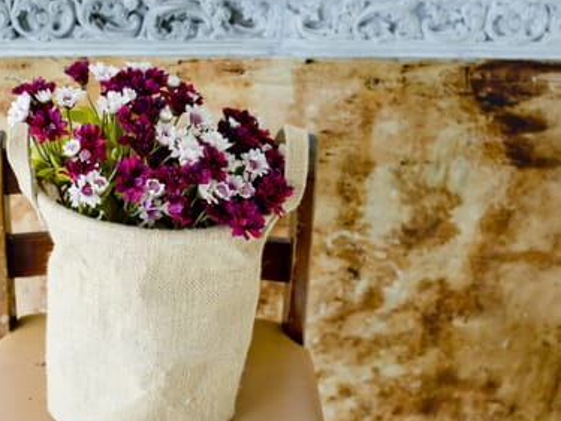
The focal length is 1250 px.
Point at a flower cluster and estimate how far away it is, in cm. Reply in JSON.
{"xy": [148, 150], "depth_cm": 132.6}
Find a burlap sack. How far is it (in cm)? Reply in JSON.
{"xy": [148, 321], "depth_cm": 138.8}
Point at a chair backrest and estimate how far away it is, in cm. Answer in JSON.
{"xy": [41, 244], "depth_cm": 160.8}
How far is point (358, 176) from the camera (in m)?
1.829
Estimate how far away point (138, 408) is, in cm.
144.3
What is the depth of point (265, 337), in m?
1.684
